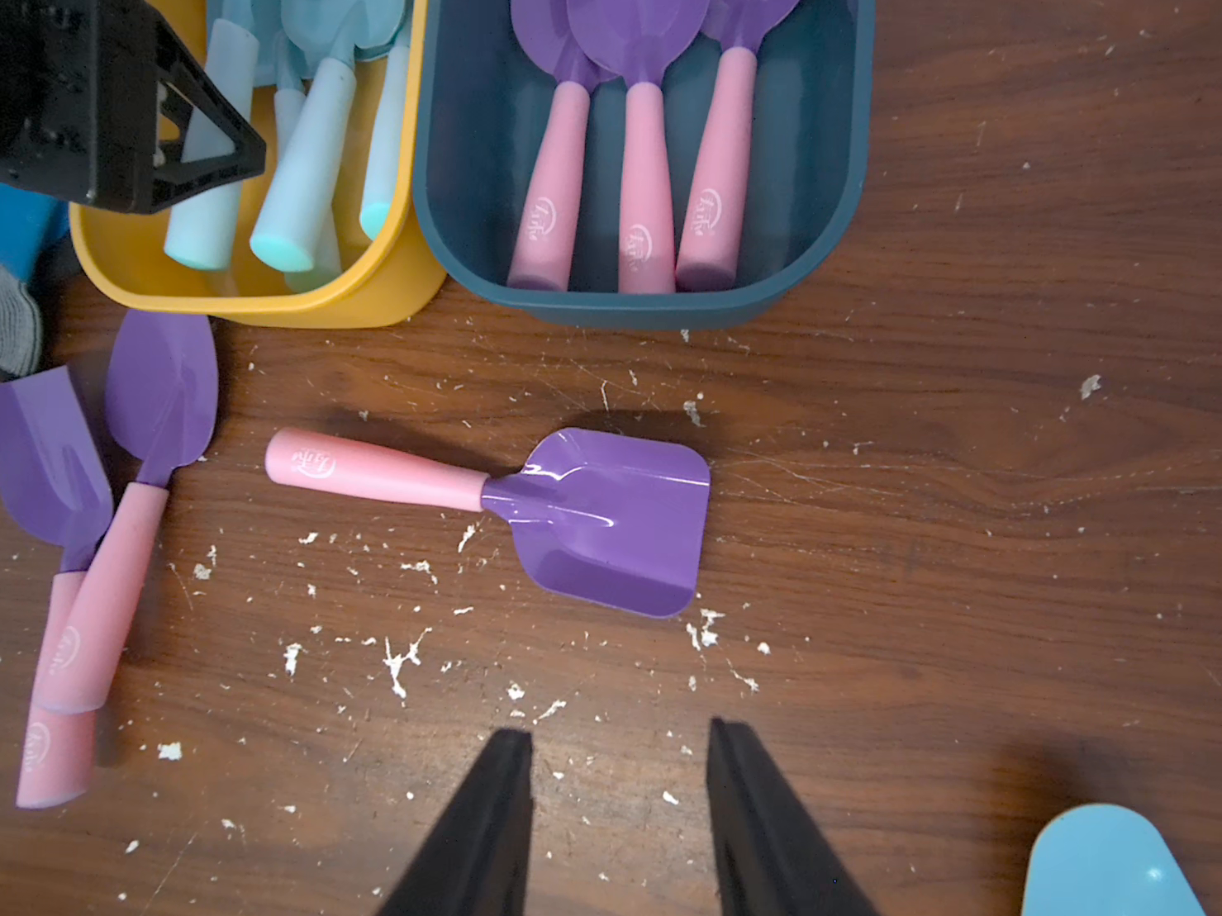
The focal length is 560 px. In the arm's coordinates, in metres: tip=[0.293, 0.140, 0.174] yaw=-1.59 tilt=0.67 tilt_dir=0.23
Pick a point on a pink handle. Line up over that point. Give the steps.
Pink handle: at (397, 475)
Where the gripper would land: (669, 634)
Offset right in the image ~ -0.125 m
Offset up in the image ~ 0.066 m
Image right, in the arm's axes = (cos(yaw), sin(yaw)) = (cos(-1.59), sin(-1.59)) = (-0.019, -1.000)
Image up, in the arm's axes = (-sin(yaw), cos(yaw)) = (1.000, -0.019)
Move = offset right * image right + offset up * image up = -0.125 * (-0.019, -1.000) + 0.066 * (1.000, -0.019) = (0.068, 0.124) m
Goal = tip + move = (0.293, 0.140) + (0.068, 0.124) = (0.361, 0.264) m
Distance to move = sqrt(0.068**2 + 0.124**2) = 0.141 m
Already lined up (within 0.02 m)? 0.141 >= 0.02, so no
